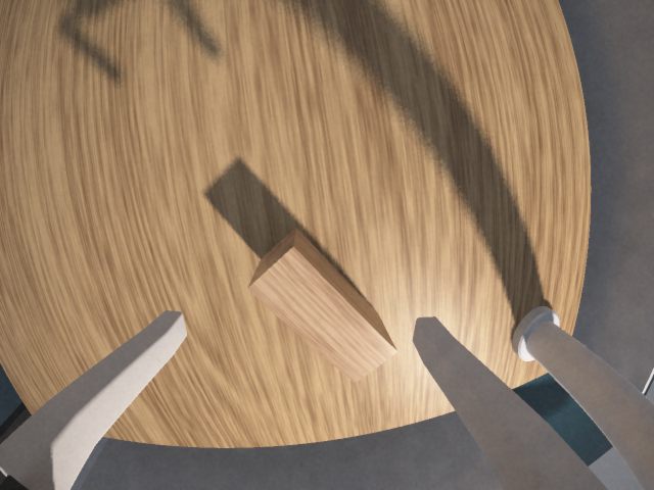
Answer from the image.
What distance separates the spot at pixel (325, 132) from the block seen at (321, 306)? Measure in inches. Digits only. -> 6.7
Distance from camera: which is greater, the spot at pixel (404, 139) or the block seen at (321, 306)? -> spot at pixel (404, 139)
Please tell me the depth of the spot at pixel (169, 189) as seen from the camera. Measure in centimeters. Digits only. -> 28.3
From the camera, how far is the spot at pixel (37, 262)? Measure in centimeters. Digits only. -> 28.5
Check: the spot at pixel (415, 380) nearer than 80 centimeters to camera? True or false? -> true
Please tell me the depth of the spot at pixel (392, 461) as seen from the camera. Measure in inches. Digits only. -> 21.3
